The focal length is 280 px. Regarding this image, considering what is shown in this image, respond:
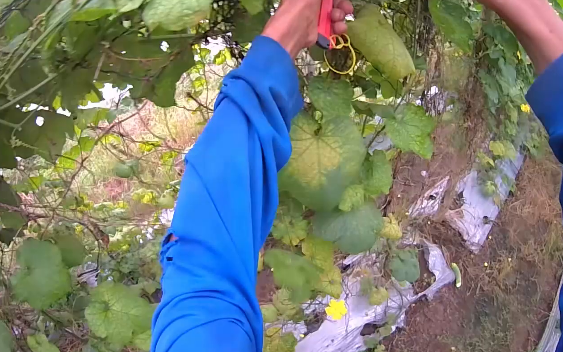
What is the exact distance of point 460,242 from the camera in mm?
1641

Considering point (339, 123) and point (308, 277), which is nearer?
point (339, 123)

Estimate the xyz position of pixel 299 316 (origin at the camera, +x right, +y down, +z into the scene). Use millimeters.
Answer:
(59, 521, 921)

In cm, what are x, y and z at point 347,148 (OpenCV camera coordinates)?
(10.4, -4.3, 42.4)

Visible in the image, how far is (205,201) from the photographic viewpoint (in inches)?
8.68

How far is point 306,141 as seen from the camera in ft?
1.41

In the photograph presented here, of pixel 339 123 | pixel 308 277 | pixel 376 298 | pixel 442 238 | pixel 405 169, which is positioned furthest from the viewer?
pixel 442 238

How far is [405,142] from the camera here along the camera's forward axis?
52.1 centimetres

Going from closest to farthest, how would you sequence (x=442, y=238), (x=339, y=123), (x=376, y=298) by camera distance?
(x=339, y=123)
(x=376, y=298)
(x=442, y=238)

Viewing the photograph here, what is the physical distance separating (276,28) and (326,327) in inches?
55.42

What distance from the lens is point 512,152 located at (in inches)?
66.61

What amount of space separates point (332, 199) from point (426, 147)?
0.26 meters

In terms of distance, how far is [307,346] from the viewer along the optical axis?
120.4 cm

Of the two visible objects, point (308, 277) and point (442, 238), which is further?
point (442, 238)

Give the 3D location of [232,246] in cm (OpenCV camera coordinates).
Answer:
(-4.1, 5.8, 22.1)

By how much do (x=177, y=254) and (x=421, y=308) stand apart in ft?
5.41

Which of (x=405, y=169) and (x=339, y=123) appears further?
(x=405, y=169)

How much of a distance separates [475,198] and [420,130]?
1.82 meters

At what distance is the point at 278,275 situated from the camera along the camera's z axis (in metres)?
0.50

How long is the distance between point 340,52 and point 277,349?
3.640 feet

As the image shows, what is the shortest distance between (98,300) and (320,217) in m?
0.45

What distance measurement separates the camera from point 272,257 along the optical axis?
544 mm

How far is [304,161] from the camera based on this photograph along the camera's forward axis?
42.2 centimetres
